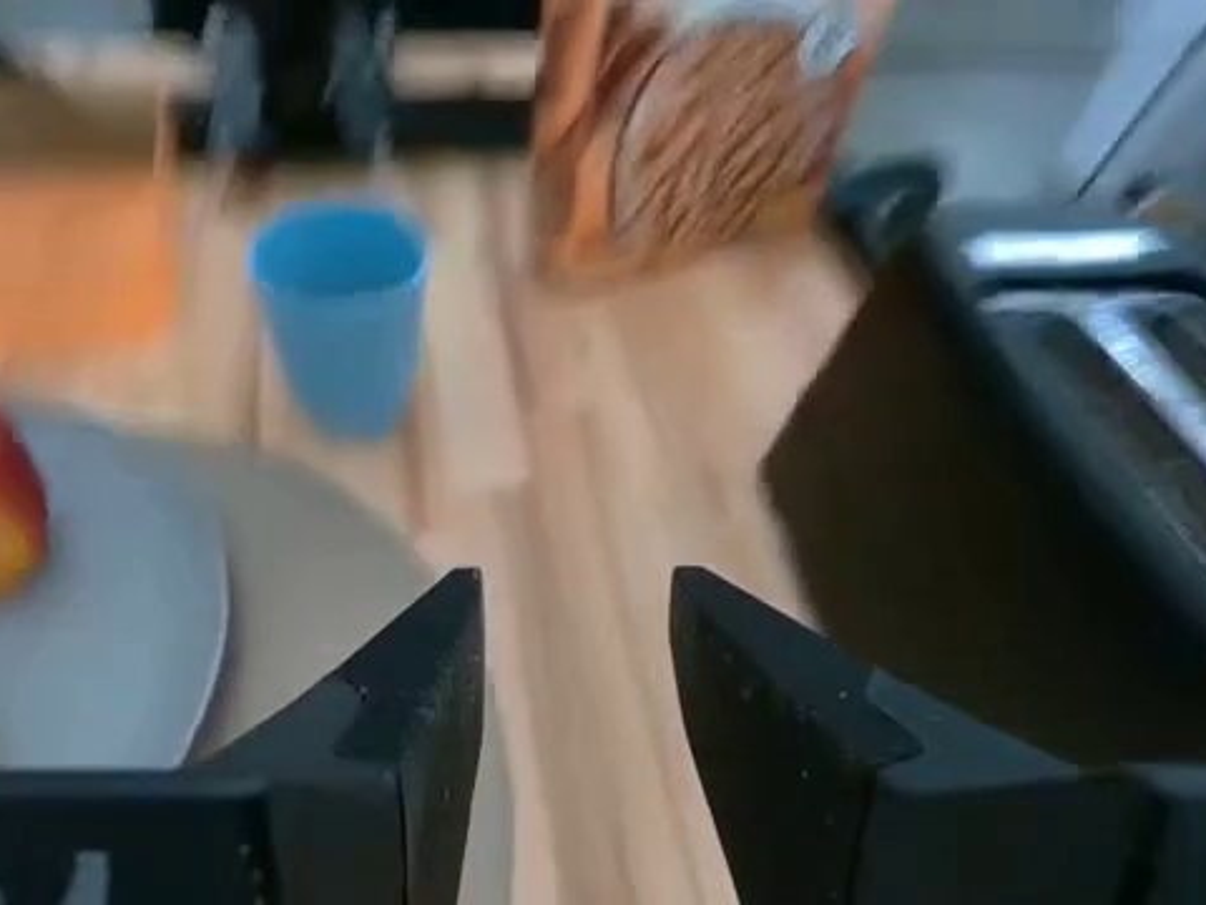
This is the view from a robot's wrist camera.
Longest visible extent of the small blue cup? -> 11.1 cm.
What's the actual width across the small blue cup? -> My estimate is 6.6 cm.
